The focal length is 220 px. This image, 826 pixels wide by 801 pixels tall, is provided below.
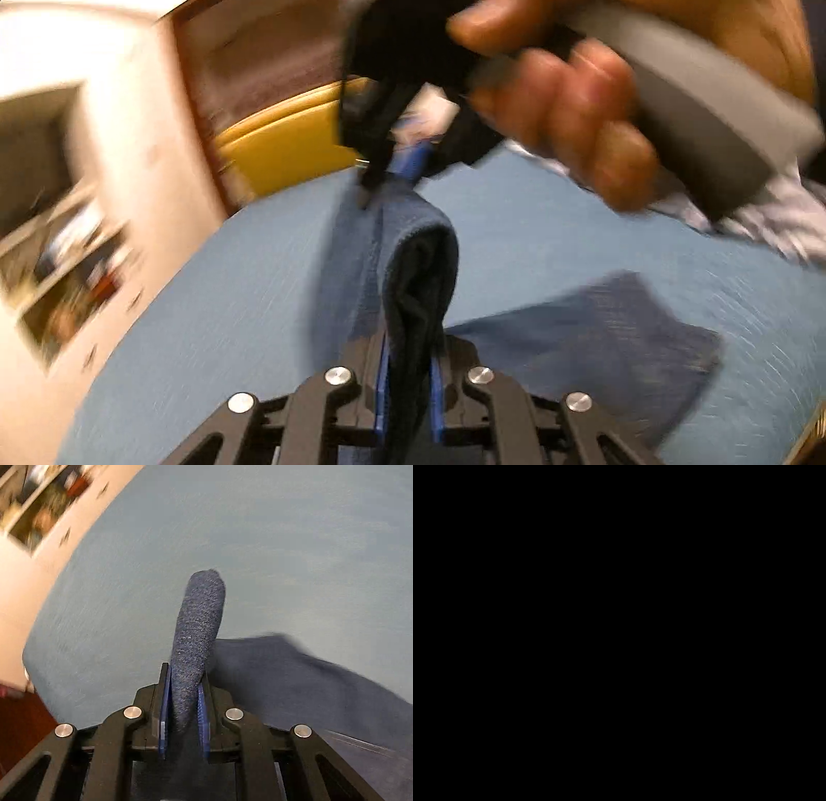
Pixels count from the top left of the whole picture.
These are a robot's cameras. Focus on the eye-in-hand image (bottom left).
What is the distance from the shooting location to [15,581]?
1110 millimetres

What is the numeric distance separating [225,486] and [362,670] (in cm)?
56.8

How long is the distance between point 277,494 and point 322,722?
50.4 cm

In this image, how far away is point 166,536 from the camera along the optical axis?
537 mm

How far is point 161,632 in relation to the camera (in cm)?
42.1

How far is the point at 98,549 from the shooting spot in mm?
660

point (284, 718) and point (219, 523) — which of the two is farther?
point (219, 523)

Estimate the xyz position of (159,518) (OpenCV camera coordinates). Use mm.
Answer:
(-134, -337, 587)

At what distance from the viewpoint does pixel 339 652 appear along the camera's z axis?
11.72 inches

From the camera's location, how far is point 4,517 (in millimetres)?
876

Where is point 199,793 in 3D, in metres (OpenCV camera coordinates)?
(-0.003, 0.246, 0.276)

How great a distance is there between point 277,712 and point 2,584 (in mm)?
1739

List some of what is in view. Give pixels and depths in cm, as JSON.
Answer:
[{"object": "cluttered shelf niche", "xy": [37, 495], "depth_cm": 101.6}, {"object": "pants", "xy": [202, 622], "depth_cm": 13.0}, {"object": "light blue cover", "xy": [288, 522], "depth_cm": 41.6}]

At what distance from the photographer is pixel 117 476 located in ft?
4.756

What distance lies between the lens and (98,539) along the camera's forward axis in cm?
68.9

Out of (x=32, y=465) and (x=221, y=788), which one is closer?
(x=221, y=788)

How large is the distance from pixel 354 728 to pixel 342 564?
10.92 inches

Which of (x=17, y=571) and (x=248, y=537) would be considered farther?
(x=17, y=571)
